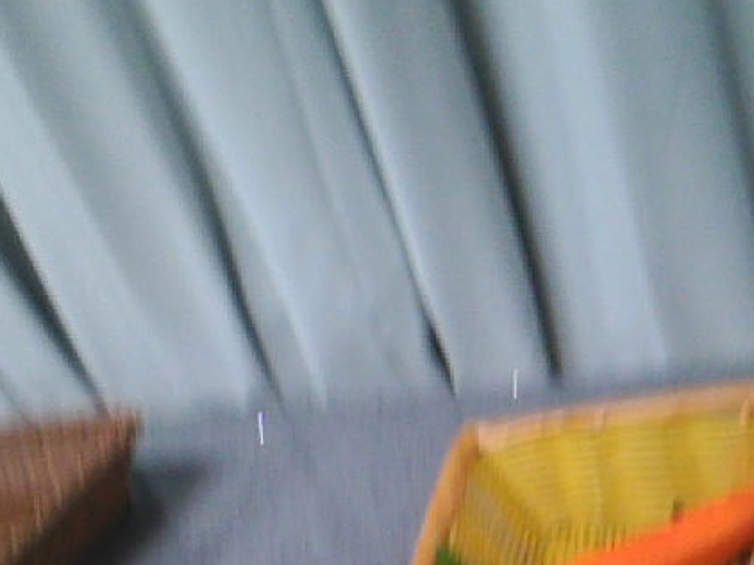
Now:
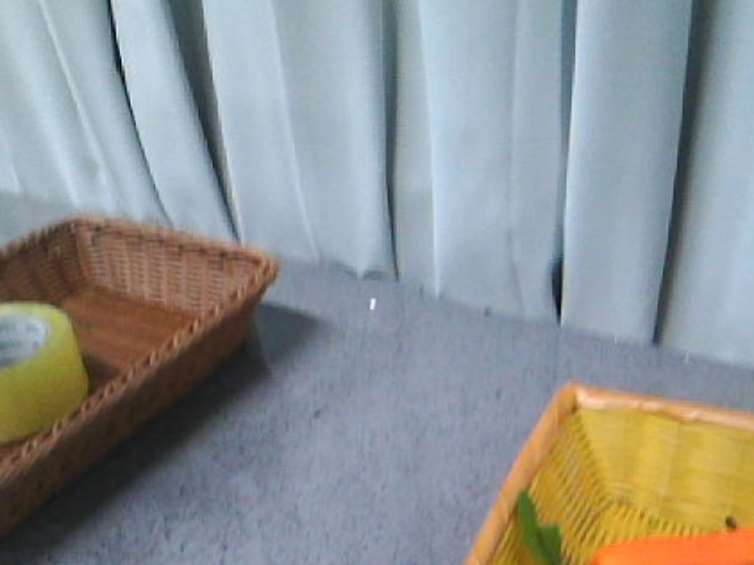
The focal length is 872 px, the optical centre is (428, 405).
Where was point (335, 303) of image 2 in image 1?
[219, 438]
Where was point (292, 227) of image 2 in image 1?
[159, 381]
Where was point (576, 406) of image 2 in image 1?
[479, 448]
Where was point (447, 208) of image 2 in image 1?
[305, 306]
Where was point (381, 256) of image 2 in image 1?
[257, 383]
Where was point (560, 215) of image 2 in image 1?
[417, 278]
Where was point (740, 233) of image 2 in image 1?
[595, 241]
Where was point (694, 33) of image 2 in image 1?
[484, 65]
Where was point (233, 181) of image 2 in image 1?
[86, 353]
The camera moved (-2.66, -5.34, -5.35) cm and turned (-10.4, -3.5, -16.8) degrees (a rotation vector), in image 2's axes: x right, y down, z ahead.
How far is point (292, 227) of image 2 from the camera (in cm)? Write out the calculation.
In image 1: (159, 381)
Lens distortion: small
Corrected for the turn = (159, 381) rotated by (10.4, 3.5, 16.8) degrees = (251, 153)
Parallax in y = 153 - 227 = -74 px
Pixels from centre = 153 - 405 = -252 px
Depth = (focal length × move down - pixels from centre × move ahead) / parallax = (872 × (-5.34) - (-252) × (-5.35)) / (-74) = (-4656.48 - 1348.2) / (-74) = -6004.68 / (-74) = 81.1 cm
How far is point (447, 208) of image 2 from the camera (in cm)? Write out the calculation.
In image 1: (305, 306)
Lens distortion: small
Corrected for the turn = (305, 306) rotated by (10.4, 3.5, 16.8) degrees = (413, 119)
Parallax in y = 119 - 208 = -89 px
Pixels from centre = 119 - 405 = -286 px
Depth = (focal length × move down - pixels from centre × move ahead) / parallax = (872 × (-5.34) - (-286) × (-5.35)) / (-89) = (-4656.48 - 1530.1) / (-89) = -6186.58 / (-89) = 69.5 cm
